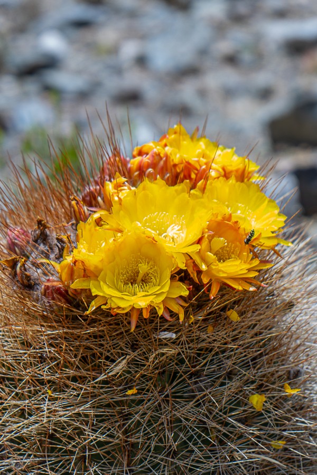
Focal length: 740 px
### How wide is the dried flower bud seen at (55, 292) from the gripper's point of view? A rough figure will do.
14 mm

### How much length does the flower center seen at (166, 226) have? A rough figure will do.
30 mm

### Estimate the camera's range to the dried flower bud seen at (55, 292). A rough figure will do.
494 mm

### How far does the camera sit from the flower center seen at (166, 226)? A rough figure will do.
499 mm

